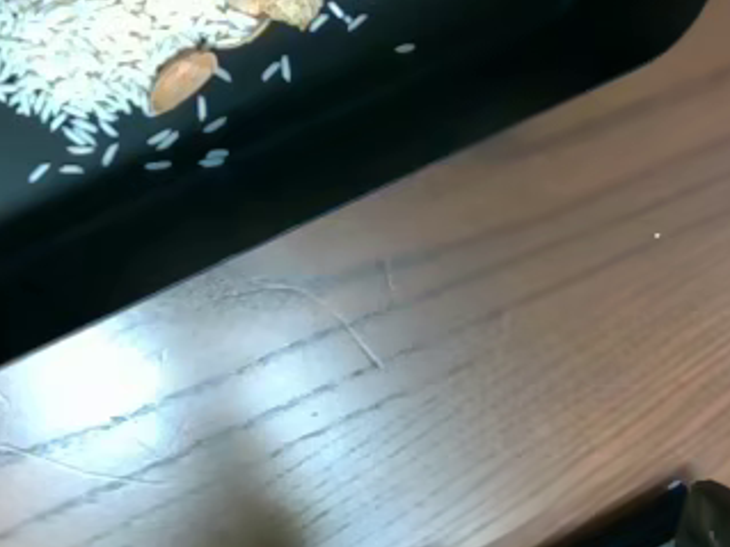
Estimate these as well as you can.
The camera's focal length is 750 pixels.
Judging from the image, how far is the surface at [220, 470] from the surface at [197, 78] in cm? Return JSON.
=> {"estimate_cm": 13.3}
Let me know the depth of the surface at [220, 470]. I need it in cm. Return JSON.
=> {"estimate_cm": 25.1}
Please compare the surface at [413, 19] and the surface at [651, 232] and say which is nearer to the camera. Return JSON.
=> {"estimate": "surface at [413, 19]"}
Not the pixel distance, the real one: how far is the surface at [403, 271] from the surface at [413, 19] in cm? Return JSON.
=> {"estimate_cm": 7.8}
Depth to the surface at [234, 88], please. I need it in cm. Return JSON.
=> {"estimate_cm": 19.8}
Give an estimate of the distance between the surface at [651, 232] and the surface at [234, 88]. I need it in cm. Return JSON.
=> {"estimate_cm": 15.5}
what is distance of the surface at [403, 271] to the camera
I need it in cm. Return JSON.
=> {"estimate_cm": 24.2}
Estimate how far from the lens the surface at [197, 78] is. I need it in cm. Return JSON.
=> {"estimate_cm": 19.3}
